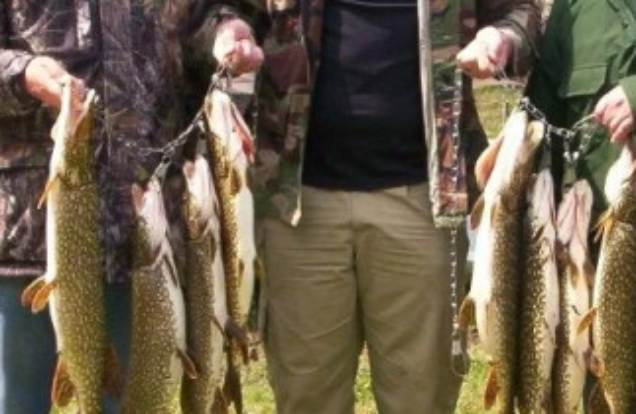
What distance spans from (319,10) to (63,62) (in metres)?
0.72

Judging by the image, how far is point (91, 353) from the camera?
4.05m

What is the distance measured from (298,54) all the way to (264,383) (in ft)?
10.2

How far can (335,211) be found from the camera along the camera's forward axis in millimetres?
4375

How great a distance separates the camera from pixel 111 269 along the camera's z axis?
4.27m

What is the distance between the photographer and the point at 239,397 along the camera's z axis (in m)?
4.31

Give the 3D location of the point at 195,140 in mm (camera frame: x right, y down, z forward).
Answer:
(-339, -184, 4257)

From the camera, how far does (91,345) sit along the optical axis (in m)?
4.04

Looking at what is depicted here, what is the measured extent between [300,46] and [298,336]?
2.83ft

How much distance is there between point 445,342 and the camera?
4435mm

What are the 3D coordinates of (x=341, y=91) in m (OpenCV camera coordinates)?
(0.07, -0.32, 4.29)

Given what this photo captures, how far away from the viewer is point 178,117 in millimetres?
4445

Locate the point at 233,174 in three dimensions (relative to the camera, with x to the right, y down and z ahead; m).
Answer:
(-0.22, -0.09, 4.01)

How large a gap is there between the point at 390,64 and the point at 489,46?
32 cm

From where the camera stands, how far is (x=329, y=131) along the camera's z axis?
14.3 ft

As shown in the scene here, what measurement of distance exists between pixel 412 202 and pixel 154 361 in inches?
34.5

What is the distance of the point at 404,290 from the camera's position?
4.42 metres

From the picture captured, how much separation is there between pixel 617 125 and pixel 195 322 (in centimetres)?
123
